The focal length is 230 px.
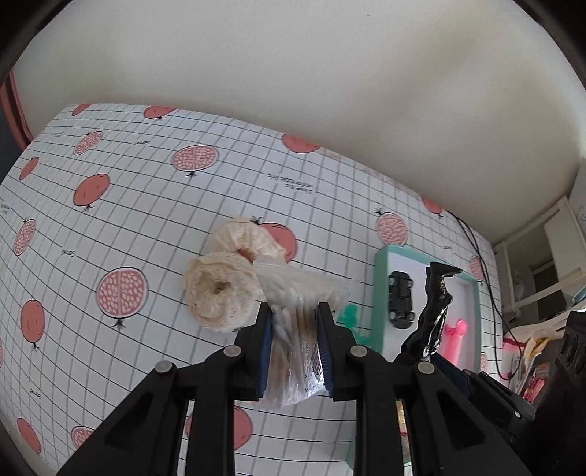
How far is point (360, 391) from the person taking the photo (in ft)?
0.211

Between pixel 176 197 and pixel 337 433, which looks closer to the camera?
pixel 337 433

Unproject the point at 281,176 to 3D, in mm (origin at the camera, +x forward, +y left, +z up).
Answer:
(317, 16, 110)

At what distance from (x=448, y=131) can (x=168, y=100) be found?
0.590 meters

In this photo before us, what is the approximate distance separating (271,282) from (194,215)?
0.191m

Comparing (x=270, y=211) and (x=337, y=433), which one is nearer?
(x=337, y=433)

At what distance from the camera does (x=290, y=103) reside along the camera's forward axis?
0.359m

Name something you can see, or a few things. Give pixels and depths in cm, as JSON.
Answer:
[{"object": "worktop", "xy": [109, 205], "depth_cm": 22.9}]

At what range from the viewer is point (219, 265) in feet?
0.649

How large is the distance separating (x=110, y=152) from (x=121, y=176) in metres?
0.079

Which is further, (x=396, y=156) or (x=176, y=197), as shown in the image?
(x=396, y=156)

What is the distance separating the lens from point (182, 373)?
6.7cm

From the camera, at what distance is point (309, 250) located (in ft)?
0.914

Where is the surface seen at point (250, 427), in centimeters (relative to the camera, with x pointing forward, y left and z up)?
(17.8, 4.3, -18.1)

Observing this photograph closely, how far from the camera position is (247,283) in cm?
19.6

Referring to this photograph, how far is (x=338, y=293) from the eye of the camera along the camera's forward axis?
13.7cm

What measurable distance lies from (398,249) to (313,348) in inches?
8.53

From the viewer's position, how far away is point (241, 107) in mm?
380
